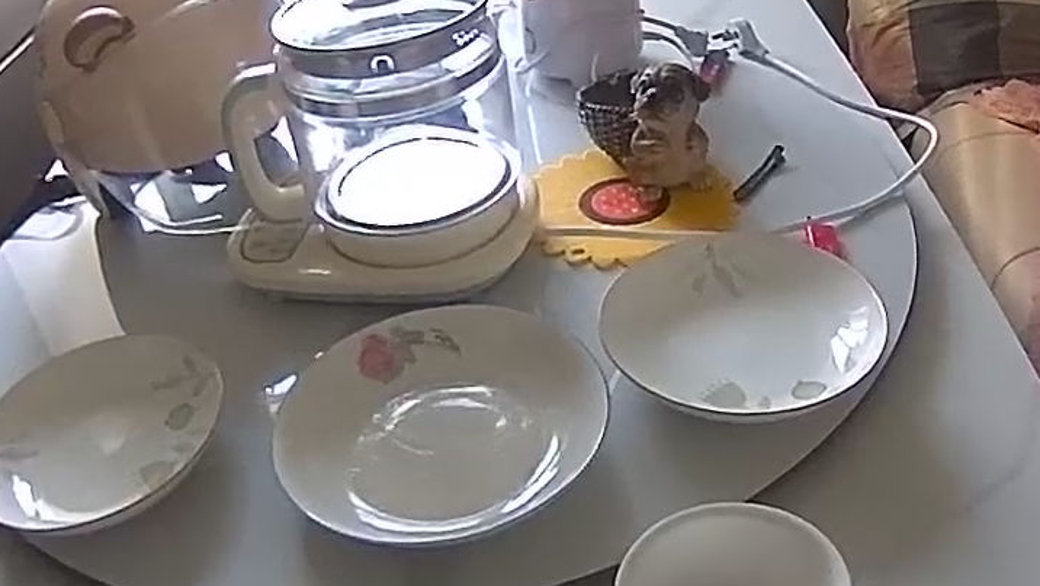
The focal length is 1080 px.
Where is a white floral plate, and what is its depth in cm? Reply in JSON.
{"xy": [440, 423], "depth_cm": 64.9}
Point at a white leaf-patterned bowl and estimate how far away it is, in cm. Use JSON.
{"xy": [748, 326], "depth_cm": 70.9}
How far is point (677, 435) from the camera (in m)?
0.642
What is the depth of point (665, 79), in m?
0.770
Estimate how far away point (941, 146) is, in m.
1.649
